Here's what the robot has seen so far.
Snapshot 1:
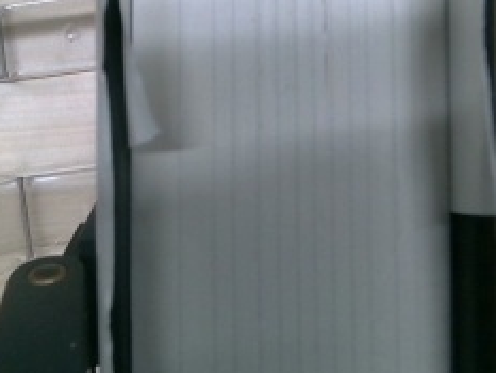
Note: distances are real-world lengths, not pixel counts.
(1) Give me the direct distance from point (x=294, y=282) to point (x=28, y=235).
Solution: 224 mm.
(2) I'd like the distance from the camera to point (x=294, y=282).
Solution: 64 mm.
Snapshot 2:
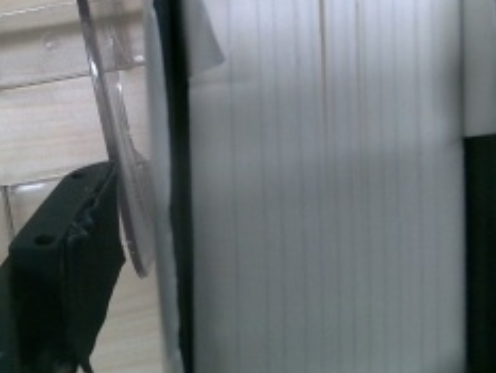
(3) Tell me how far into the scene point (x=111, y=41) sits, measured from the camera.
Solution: 250 mm.
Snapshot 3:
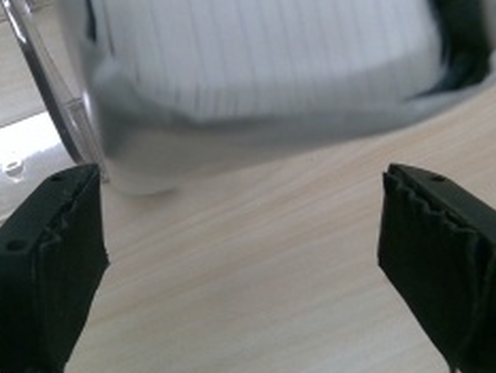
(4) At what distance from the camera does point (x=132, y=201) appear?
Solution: 244 mm.
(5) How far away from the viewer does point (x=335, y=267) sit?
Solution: 275 mm.
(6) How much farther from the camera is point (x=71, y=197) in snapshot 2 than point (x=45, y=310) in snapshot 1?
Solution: 20 mm.
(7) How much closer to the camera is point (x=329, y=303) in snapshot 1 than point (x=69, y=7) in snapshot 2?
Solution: 182 mm.
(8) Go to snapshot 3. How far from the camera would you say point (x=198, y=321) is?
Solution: 254 mm.
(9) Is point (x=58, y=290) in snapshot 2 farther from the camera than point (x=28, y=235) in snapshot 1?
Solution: No.
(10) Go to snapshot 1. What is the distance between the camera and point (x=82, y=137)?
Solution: 249 mm.
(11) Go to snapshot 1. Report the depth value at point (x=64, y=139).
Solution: 248 mm.
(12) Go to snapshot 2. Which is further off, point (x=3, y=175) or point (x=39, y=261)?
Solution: Point (x=3, y=175).
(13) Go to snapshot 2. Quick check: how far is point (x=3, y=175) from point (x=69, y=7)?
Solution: 102 mm.
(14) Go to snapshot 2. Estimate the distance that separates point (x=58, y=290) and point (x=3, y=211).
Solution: 204 mm.
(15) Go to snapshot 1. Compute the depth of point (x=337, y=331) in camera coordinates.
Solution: 66 mm.
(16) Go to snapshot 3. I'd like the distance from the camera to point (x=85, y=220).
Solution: 87 mm.
